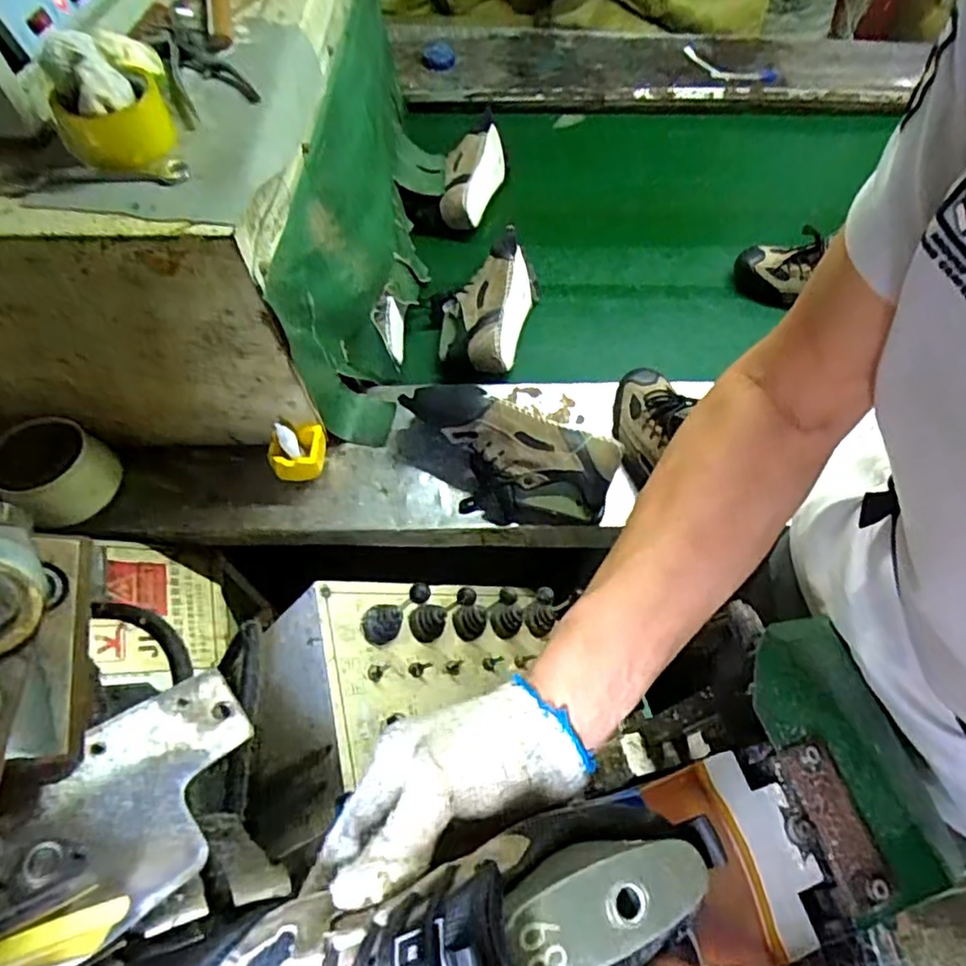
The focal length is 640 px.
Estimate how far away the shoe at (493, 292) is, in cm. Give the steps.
Edge pixels: (510, 225), (455, 372)
Real span parallel to the image plane ~ 24.8 cm
Apparent span = sqrt((510 - 455)**2 + (372 - 225)**2) = 157 px
Distance from the camera = focal length * real span / apparent span = 640 * 24.8 / 157 = 101.1 cm
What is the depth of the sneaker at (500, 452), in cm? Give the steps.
Edge pixels: (397, 400), (611, 485)
Real span parallel to the image plane ~ 29.2 cm
Apparent span = sqrt((611 - 397)**2 + (485 - 400)**2) = 230 px
Distance from the camera = focal length * real span / apparent span = 640 * 29.2 / 230 = 81.3 cm
